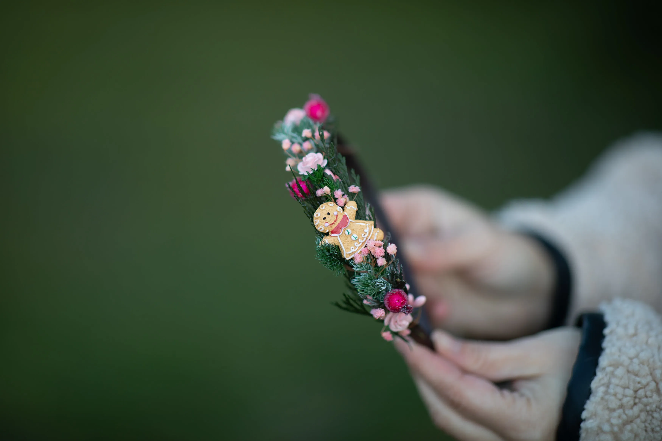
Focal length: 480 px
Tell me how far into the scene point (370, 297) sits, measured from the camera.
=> 25.4 centimetres
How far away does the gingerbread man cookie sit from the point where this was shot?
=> 24.3 centimetres
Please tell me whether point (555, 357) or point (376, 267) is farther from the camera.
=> point (555, 357)
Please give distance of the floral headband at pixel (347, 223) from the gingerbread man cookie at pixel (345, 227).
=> 0.2 centimetres
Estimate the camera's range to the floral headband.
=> 24.3 centimetres
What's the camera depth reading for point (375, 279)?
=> 24.8 centimetres
